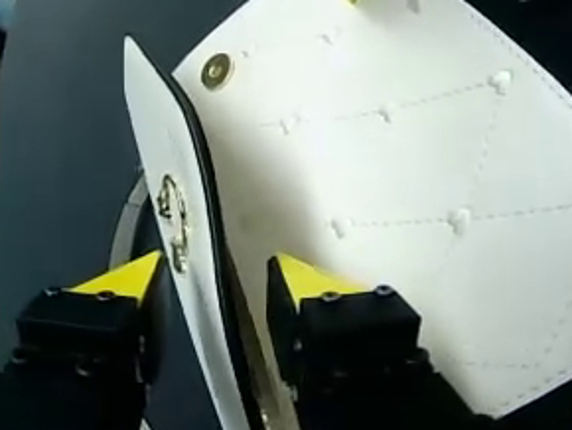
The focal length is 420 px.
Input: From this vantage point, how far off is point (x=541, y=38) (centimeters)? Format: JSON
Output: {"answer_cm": 13.6}
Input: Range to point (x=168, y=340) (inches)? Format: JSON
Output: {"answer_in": 8.6}
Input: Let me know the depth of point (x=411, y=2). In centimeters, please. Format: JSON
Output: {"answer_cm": 13.1}
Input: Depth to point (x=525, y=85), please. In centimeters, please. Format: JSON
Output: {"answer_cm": 10.1}
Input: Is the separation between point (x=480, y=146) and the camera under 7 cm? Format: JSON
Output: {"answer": false}
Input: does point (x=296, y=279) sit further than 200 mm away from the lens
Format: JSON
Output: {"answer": false}
